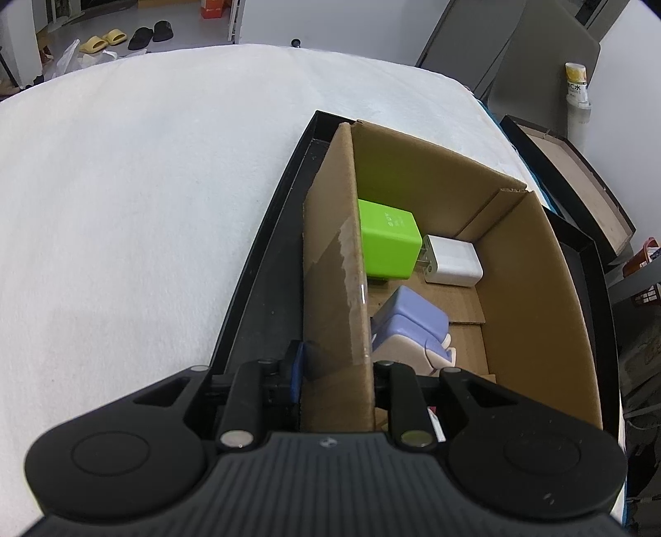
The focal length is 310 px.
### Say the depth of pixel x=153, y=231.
20.5 cm.

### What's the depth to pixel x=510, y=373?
18.8 cm.

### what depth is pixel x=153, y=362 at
16.6 cm.

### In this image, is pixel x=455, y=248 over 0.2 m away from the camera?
Yes.

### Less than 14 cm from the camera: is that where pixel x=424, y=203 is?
No.

